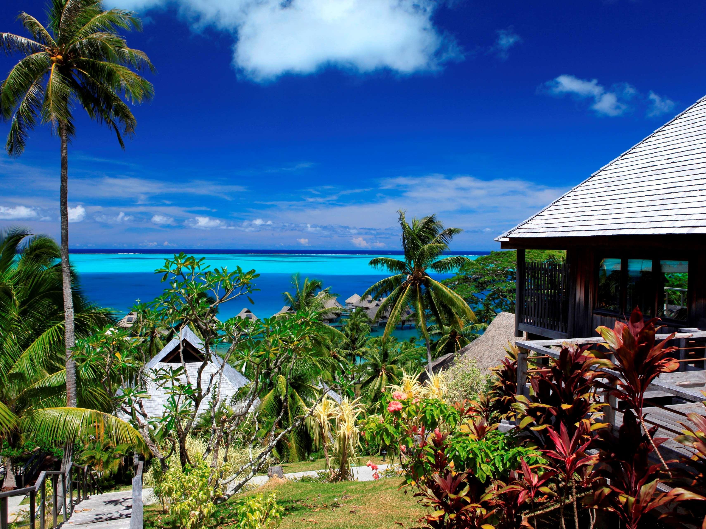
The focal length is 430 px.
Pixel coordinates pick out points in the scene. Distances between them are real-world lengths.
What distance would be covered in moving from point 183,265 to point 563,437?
6026 millimetres

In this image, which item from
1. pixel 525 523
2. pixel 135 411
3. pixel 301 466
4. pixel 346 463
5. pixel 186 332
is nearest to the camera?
pixel 525 523

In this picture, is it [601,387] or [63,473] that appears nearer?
[601,387]

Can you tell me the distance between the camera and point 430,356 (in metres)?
24.4

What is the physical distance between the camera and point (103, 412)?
1255 cm

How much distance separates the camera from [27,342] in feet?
43.9

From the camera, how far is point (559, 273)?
9.33 meters

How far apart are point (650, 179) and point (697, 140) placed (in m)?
1.17

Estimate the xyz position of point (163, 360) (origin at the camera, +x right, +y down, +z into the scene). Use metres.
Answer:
(-8.64, 4.39, 19.79)

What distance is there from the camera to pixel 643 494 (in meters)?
3.66

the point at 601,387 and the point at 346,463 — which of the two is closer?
the point at 601,387

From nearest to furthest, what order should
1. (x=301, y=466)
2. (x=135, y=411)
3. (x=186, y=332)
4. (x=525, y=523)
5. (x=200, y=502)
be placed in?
(x=525, y=523) → (x=200, y=502) → (x=135, y=411) → (x=301, y=466) → (x=186, y=332)

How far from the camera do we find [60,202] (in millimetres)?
13577

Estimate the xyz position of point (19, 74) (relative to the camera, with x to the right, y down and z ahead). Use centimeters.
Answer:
(-930, -529, 1217)

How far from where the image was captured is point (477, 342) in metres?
19.6

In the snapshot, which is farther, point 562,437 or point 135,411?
point 135,411

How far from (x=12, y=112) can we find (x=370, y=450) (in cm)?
1767

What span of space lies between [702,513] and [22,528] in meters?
10.3

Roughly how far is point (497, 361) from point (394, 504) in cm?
1081

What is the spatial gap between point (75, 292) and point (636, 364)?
16785 mm

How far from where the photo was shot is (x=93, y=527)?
6545mm

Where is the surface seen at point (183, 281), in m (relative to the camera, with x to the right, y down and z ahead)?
(-2.81, 0.29, 7.21)

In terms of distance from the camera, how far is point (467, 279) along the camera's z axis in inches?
1271
